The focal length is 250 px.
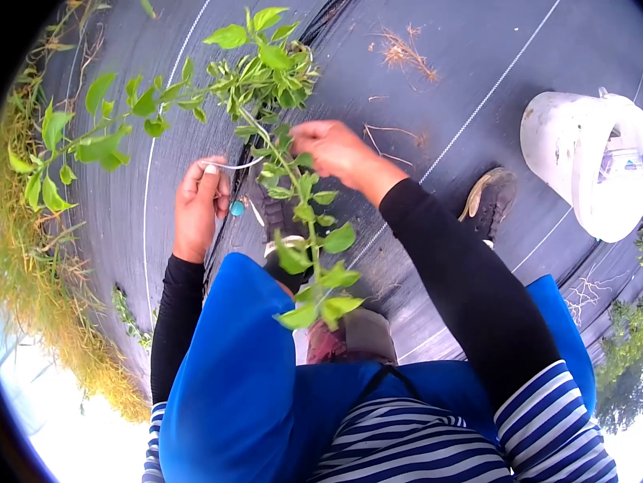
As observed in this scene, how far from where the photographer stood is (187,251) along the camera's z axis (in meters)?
0.28

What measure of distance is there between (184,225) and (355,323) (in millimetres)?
464

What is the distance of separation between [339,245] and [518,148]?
0.46m

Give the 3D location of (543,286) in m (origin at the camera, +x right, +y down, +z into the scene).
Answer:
(0.340, 0.069, 0.262)

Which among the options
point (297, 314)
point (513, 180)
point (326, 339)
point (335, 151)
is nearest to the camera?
point (297, 314)

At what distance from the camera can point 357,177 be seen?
265mm

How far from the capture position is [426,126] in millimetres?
364

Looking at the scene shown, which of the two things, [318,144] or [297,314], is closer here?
[297,314]

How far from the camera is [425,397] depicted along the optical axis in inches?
12.45

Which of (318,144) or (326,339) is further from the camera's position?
(326,339)

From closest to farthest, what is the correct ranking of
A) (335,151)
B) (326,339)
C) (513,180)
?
(335,151) → (513,180) → (326,339)

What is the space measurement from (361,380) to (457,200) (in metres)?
0.40

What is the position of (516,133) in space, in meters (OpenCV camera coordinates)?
(0.384, -0.224, 0.346)

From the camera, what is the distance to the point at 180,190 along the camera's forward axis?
0.28 m

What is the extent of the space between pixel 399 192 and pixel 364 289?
405mm

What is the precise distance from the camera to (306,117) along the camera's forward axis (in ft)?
1.20

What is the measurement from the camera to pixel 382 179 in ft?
0.81

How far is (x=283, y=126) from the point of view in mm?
269

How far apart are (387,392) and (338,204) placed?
1.128 ft

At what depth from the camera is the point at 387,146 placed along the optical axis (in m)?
0.39

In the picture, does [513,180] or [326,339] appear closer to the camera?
[513,180]

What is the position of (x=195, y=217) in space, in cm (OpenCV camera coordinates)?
(-15.6, -3.0, 27.5)

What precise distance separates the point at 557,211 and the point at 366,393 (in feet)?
1.99
